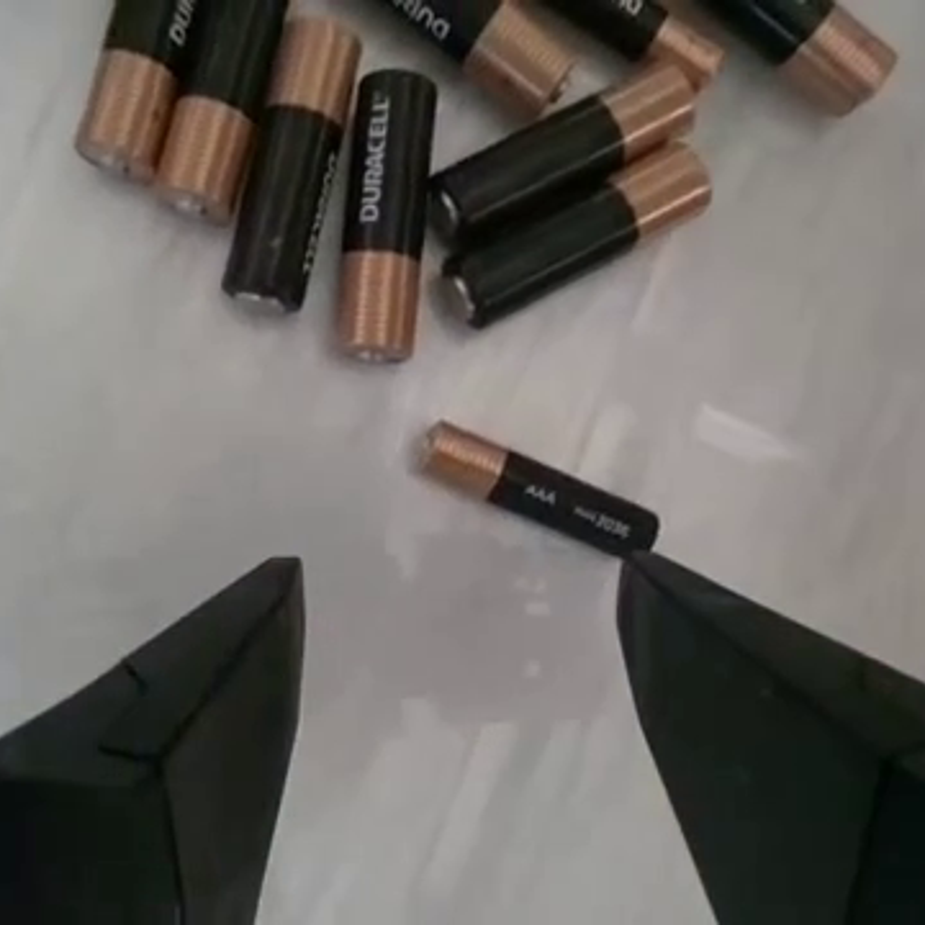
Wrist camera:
[request] Sweeping a sheet leftward across the whole view, which ends up covered first: the thicker battery at (211, 98) or the small thin battery at (484, 471)? Format: JSON
[reply] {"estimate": "the small thin battery"}
[request] If I drag the small thin battery at (484, 471) straight toward the thicker battery at (211, 98), which way does it move in the image, left or right? Format: JSON
[reply] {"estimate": "left"}
